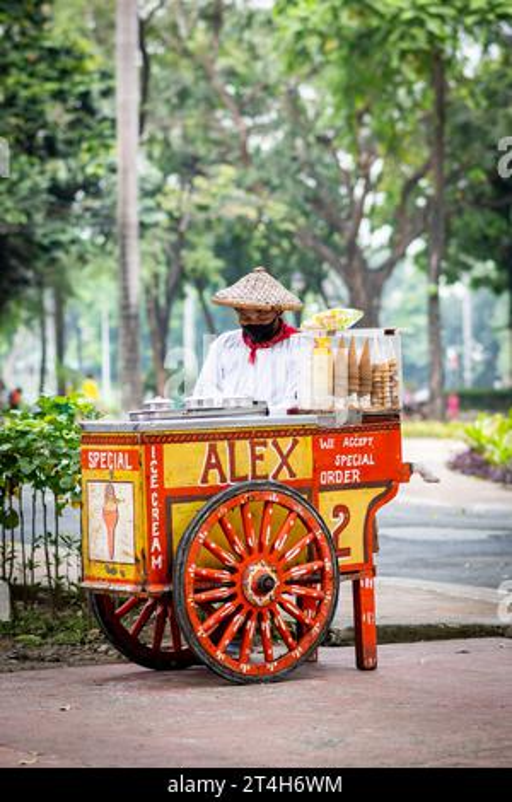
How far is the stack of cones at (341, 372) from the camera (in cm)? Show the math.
Endpoints: (341, 335), (340, 409)
Actual size ≈ 35.5 cm
Size in the image = √((341 − 340)² + (409 − 335)²) = 74 px
Focal length ≈ 2720 px
Distance = focal length × actual size / size in the image = 2720 × 35.5 / 74 = 1304.9 cm
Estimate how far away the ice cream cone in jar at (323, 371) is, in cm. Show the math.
Endpoints: (323, 333), (322, 410)
Actual size ≈ 36.4 cm
Size in the image = √((323 − 322)² + (410 − 333)²) = 77 px
Distance = focal length × actual size / size in the image = 2720 × 36.4 / 77 = 1285.8 cm
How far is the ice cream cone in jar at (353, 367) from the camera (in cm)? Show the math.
Endpoints: (353, 337), (353, 405)
Actual size ≈ 32.5 cm
Size in the image = 405 − 337 = 68 px
Distance = focal length × actual size / size in the image = 2720 × 32.5 / 68 = 1300.0 cm
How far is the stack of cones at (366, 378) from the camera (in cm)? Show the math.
Endpoints: (365, 339), (365, 408)
Actual size ≈ 32.8 cm
Size in the image = 408 − 339 = 69 px
Distance = focal length × actual size / size in the image = 2720 × 32.8 / 69 = 1293.0 cm
